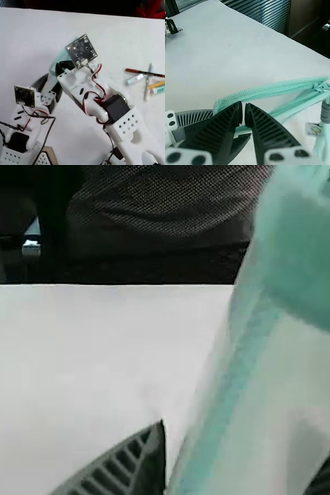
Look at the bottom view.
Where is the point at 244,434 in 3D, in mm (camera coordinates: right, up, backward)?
(16, -20, -96)

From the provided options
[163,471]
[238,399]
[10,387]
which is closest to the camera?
[238,399]

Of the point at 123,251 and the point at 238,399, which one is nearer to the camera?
the point at 238,399

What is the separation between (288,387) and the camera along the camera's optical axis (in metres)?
0.087

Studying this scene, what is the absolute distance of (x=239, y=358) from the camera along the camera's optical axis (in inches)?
3.56

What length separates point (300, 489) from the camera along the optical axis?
0.343 ft

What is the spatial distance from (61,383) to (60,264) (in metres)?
0.434

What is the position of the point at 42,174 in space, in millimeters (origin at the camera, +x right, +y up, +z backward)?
(-168, 214, -703)

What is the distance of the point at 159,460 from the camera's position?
0.416ft

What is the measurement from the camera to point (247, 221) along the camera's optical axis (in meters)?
0.758

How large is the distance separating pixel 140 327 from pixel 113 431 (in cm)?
14.1

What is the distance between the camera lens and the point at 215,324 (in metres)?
0.479

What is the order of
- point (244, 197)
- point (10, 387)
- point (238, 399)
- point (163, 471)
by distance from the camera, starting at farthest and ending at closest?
point (244, 197) → point (10, 387) → point (163, 471) → point (238, 399)

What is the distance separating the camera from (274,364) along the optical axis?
0.087m

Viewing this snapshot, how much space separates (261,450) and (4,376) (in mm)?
338

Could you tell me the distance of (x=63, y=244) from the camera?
0.772 m

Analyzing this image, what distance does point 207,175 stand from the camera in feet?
2.338

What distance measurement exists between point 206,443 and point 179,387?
29.2 cm

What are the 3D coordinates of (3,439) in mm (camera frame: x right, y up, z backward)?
(-108, -74, -343)

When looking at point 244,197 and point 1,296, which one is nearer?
point 1,296

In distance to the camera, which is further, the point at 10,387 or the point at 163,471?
the point at 10,387
